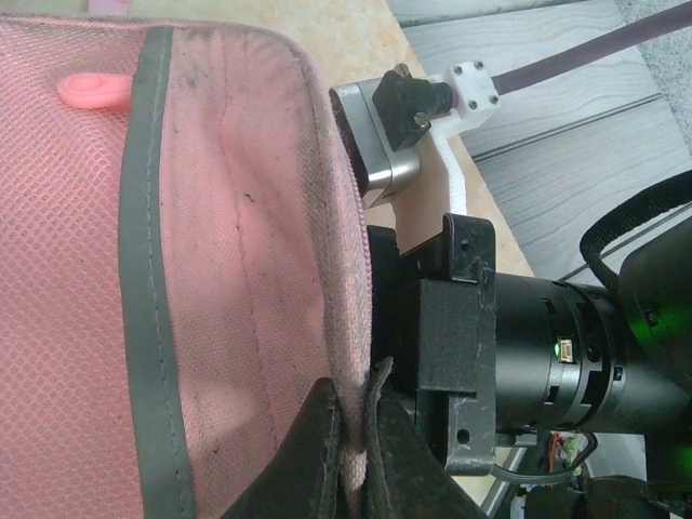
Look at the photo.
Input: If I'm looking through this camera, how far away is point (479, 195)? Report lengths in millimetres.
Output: Roughly 566 millimetres
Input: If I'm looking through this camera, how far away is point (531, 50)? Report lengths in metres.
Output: Roughly 0.549 metres
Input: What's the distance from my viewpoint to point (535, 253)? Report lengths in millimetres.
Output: Roughly 627 millimetres
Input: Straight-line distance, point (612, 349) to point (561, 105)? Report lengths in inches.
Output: Roughly 20.5 inches
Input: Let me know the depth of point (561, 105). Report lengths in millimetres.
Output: Roughly 551 millimetres
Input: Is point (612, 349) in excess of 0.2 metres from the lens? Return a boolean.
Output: False
